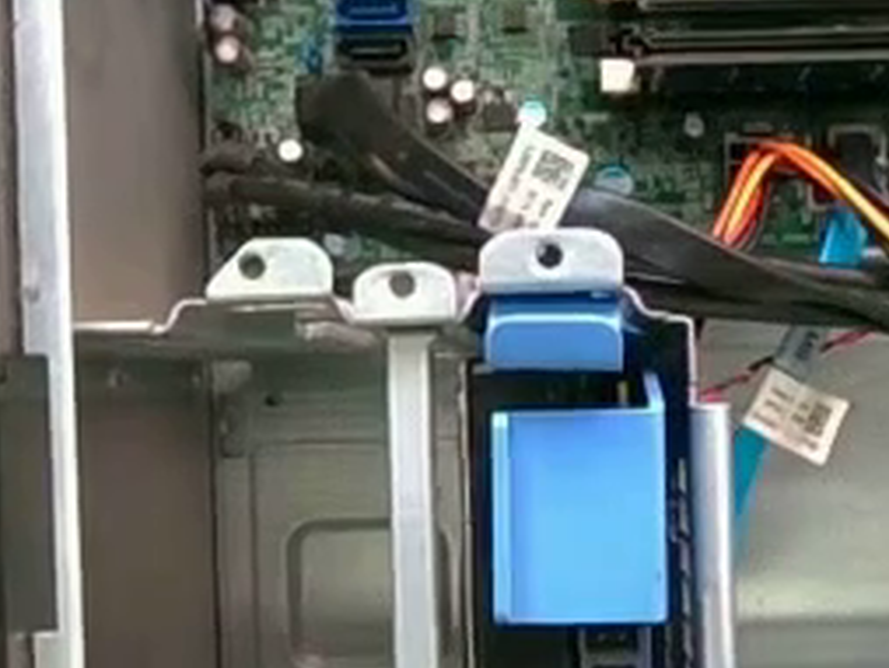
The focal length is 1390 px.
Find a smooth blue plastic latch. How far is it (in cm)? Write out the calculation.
Position in the image: (579, 473)
Edges: (579, 410), (579, 624)
Span in pixels = 624 - 410 = 214 px
Real span ≈ 2.6 cm
Distance = focal length * real span / span in pixels = 1390 * 2.6 / 214 = 16.9 cm
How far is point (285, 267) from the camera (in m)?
0.167
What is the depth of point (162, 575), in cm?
27.5
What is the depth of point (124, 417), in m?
0.253
